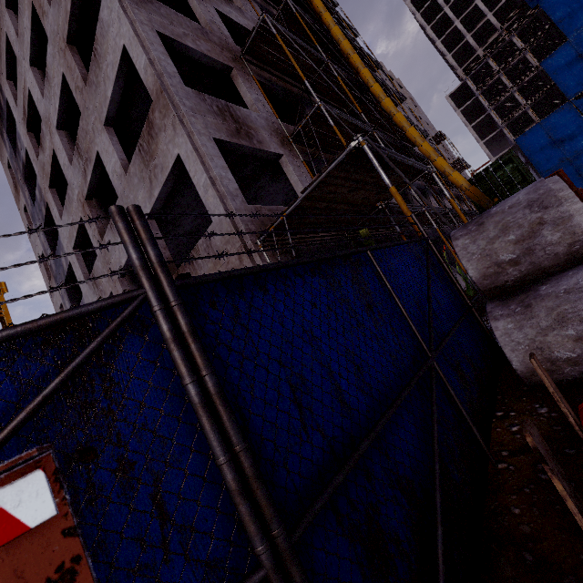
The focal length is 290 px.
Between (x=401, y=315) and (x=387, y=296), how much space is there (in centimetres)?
21

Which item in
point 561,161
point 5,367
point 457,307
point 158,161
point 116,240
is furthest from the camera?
point 561,161

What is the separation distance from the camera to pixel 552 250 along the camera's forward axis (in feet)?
10.9

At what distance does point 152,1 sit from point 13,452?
43.0 ft

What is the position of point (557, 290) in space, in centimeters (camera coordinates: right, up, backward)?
(278, 1, -304)

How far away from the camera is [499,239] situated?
360 cm

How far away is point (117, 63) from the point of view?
29.0 ft

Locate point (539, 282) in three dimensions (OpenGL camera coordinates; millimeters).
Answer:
(2821, 98, -3312)

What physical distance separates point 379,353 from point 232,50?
13.7m

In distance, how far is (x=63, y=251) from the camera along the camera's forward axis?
16641 millimetres

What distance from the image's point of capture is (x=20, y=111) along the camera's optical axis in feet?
55.0

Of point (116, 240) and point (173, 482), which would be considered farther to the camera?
point (116, 240)

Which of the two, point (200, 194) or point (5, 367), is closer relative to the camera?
point (5, 367)

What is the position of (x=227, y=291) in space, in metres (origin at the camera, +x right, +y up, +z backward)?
(-0.34, 0.00, -1.53)

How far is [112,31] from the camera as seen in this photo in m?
8.68

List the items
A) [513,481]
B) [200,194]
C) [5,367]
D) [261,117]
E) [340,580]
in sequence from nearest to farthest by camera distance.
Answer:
[5,367], [340,580], [513,481], [200,194], [261,117]

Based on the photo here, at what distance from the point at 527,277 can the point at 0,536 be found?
4645 mm

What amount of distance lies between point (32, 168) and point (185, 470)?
1039 inches

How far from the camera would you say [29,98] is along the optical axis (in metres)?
15.4

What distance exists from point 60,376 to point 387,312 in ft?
7.34

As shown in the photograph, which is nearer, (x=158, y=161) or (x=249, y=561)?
(x=249, y=561)

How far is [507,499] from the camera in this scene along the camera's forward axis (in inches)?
82.0

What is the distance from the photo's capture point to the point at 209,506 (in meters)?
1.07
